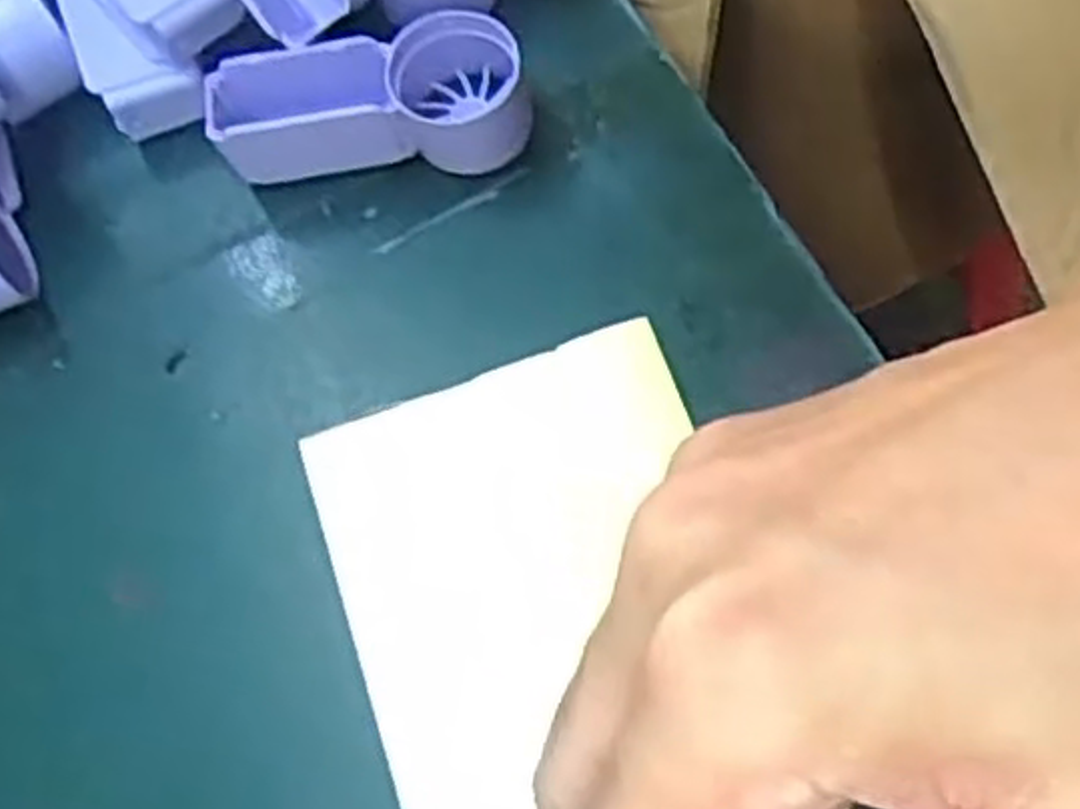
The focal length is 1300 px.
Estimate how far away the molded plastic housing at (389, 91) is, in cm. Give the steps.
Endpoints: (204, 110), (530, 93)
Real size ≈ 10.0 cm
Size in the image = √((530 − 204)² + (110 − 93)²) = 326 px
Distance from the camera = focal length × real size ÷ size in the image = 1300 × 10.0 ÷ 326 = 39.9 cm
